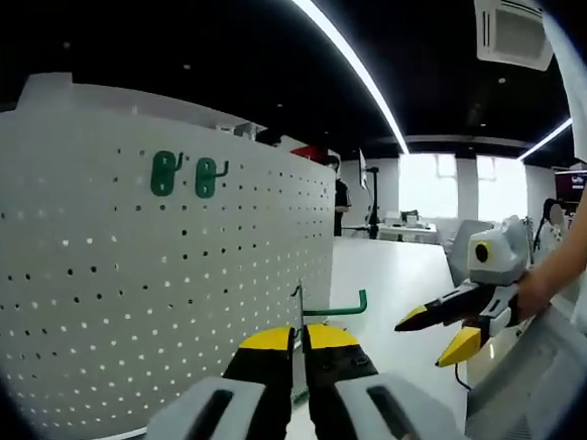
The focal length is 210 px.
Is the board at pixel (151,313) nearer than 10 inches to the camera or not?
A: Yes B: No

A: Yes

What's the camera depth reading for the spot at pixel (189,201)?
A: 1.8 inches B: 3.8 inches C: 8.1 inches

C: 8.1 inches

How far is the spot at pixel (189,201) from the board at pixel (151,313)?
A: 8.7 inches B: 4.9 inches

B: 4.9 inches

Which is nearest the camera out of the spot at pixel (374,264) and the spot at pixel (184,202)?
A: the spot at pixel (374,264) B: the spot at pixel (184,202)

B: the spot at pixel (184,202)

Give me the depth of the spot at pixel (440,362).
A: 1.3 inches B: 4.6 inches C: 2.5 inches

B: 4.6 inches

Out of the spot at pixel (408,112) and the spot at pixel (196,242), which one is the farther away?
A: the spot at pixel (196,242) B: the spot at pixel (408,112)

B: the spot at pixel (408,112)

